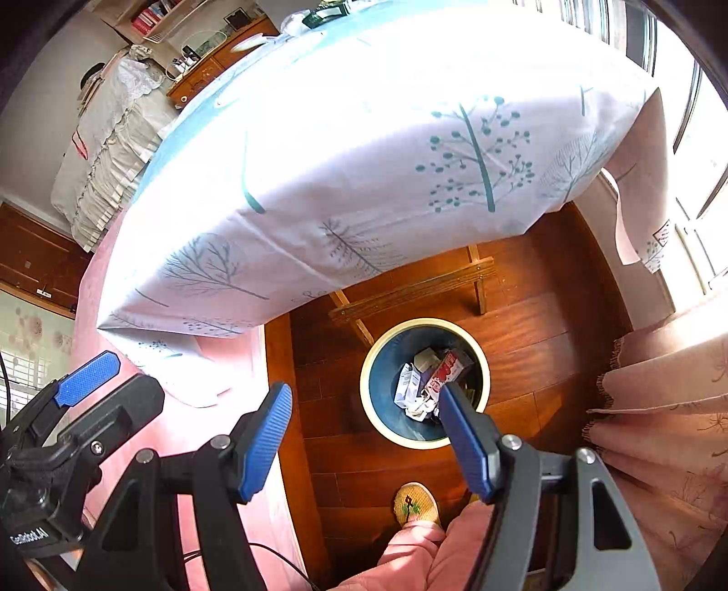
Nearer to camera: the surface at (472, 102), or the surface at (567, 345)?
The surface at (472, 102).
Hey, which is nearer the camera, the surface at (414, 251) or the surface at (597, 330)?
The surface at (414, 251).
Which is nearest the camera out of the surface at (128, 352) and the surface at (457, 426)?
The surface at (457, 426).
